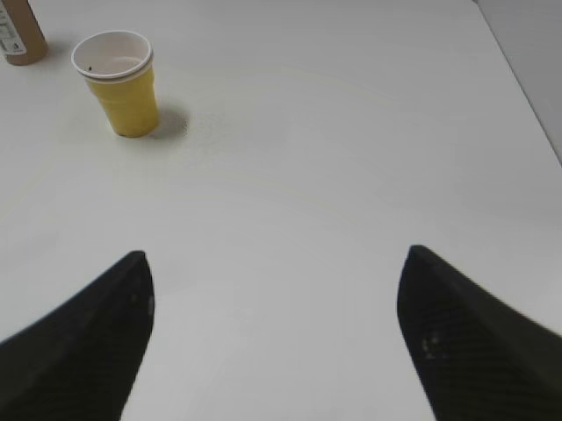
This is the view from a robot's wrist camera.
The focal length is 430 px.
In the gripper frame, the vertical correction needed to align with the cup @ column 111, row 59 is 0.7 inches up.
In the left-right direction, the cup @ column 111, row 59 is displaced from the claw by 6.2 inches left.
The range from the camera to the cup @ column 111, row 59 is 16.8 inches.
